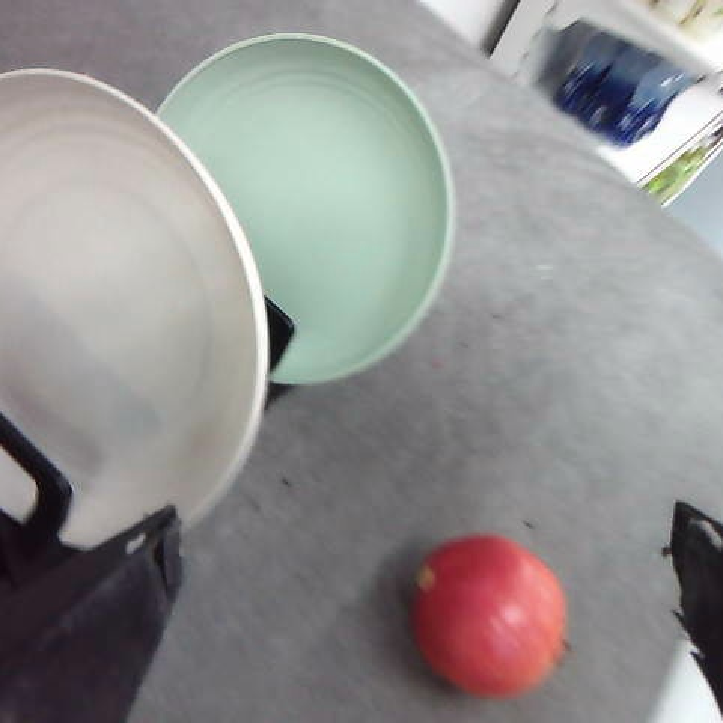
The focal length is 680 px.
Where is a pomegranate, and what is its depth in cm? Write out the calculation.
Location: (490, 615)
Opposite edges: (410, 616), (565, 616)
Size in pixels = 565 − 410 = 155 px
True size ≈ 8.3 cm
Depth = focal length × true size / size in pixels = 680 × 8.3 / 155 = 36.4 cm
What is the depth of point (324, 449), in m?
0.444
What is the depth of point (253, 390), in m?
0.287
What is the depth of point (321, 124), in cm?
43.0
